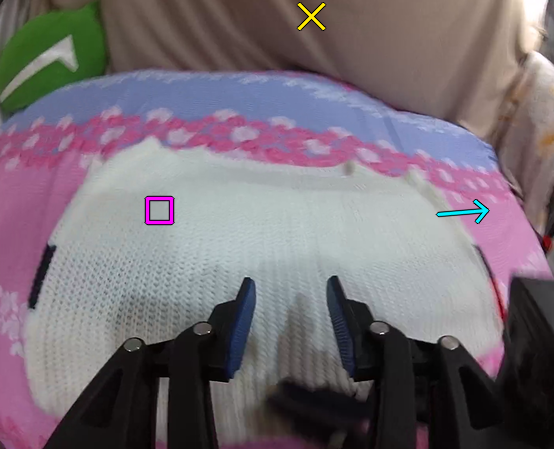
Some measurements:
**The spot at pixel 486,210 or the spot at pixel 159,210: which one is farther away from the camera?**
The spot at pixel 486,210

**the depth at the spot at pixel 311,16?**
339 mm

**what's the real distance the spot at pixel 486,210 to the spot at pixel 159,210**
522 mm

